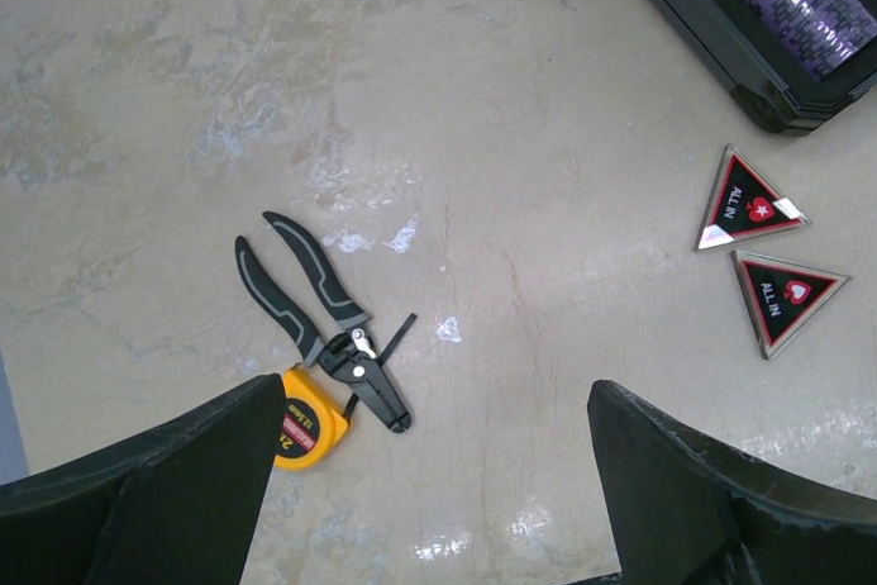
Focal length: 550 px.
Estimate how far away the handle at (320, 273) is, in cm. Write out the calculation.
True size ≈ 9.6 cm
Endpoints: (279, 214), (357, 326)
Apparent size = √((357 − 279)² + (326 − 214)²) = 136 px
Distance from the camera = focal length × true size / apparent size = 550 × 9.6 / 136 = 38.8 cm
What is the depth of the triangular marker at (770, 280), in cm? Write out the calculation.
True size ≈ 5.8 cm
Endpoints: (740, 250), (808, 318)
Apparent size = √((808 − 740)² + (318 − 250)²) = 96 px
Distance from the camera = focal length × true size / apparent size = 550 × 5.8 / 96 = 33.2 cm
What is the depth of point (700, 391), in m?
0.345
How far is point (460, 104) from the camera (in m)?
0.372
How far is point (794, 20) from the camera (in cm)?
28.6
